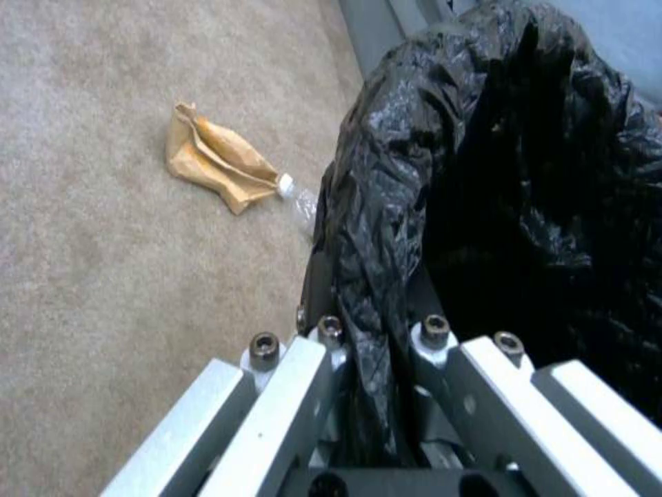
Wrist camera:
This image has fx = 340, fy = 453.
i need the depth for the crumpled tan paper bag at (214,163)
Roughly is fine.
=> Around 0.54m.
Work out how far point (469,261) is from the camera's viewpoint. Roughly is fine.
=> Around 0.20m.
In three-dimensional space, how far apart are the black bag at (376,324) and the crumpled tan paper bag at (214,163)? Roughly is fine.
=> Around 0.50m.
How far off is point (126,108) from whoever took this picture? Roughly is fine.
=> Around 0.53m.
From the camera, how far is the black bag at (376,324)? Roughly is fine.
=> Around 0.10m.
